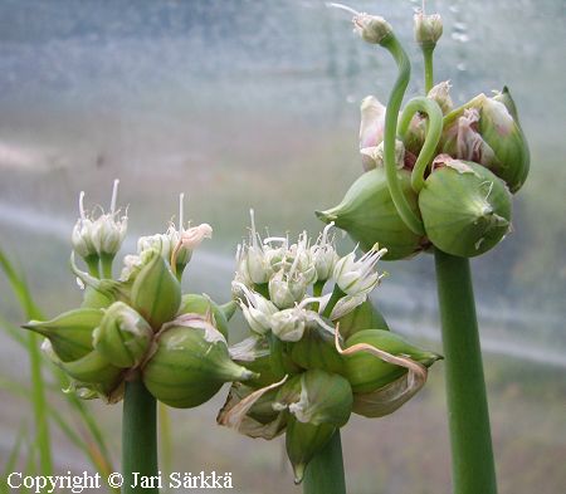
(1) Say the depth of the tree onion flower head seen at x=99, y=230. In mm, please. Digits only.
Solution: 326
(2) From where this photo was taken, how far away is the white flower bud seen at x=359, y=272? In mm, please. Digits only.
Solution: 324
(3) The cluster of bulbils seen at x=313, y=345 — depth? In mm, please. Digits only.
Solution: 314
(4) what depth is point x=291, y=368 at
In mm, please. Digits only.
Solution: 320
(5) distance camera point x=105, y=389
In mm, please. Digits only.
Solution: 317
(6) How distant is the cluster of bulbils seen at x=313, y=345 from point x=430, y=135? In mm, please. Digits only.
Solution: 64
